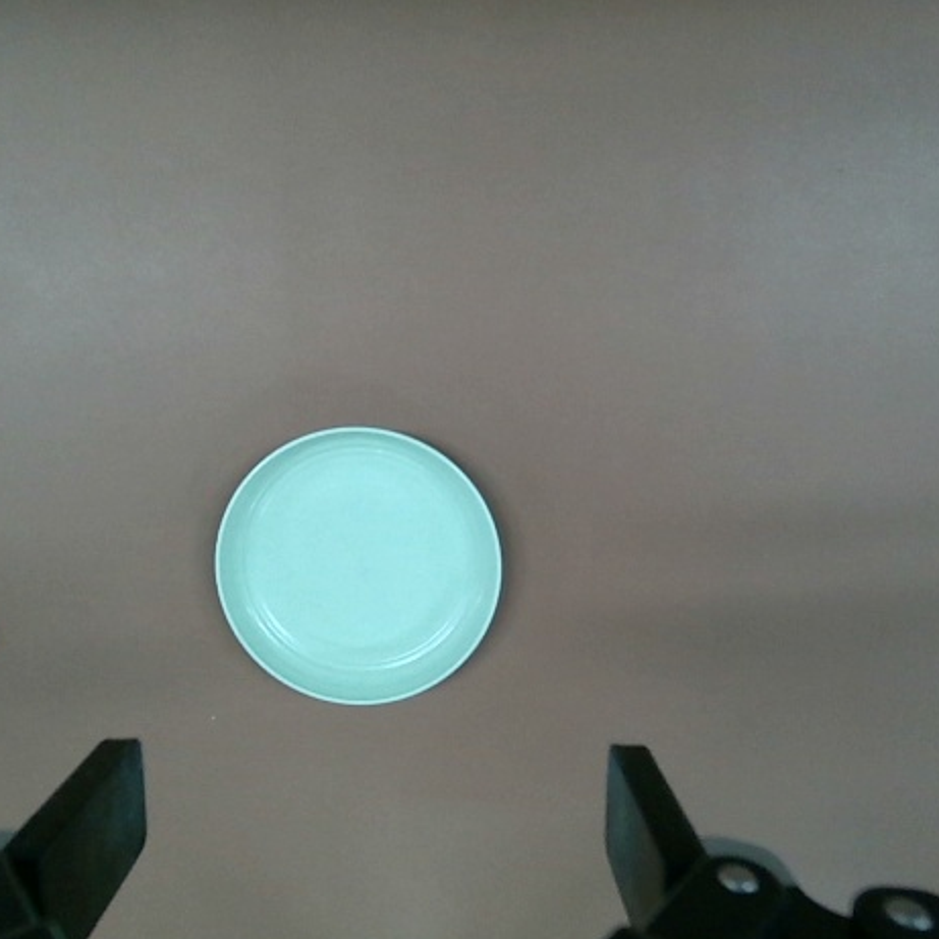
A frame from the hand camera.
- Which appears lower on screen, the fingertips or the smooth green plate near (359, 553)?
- the fingertips
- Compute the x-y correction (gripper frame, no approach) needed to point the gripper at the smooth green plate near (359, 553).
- left: 0.039 meters and down: 0.042 meters
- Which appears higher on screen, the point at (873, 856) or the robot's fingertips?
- the robot's fingertips
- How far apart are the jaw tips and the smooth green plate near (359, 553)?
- 0.402 meters
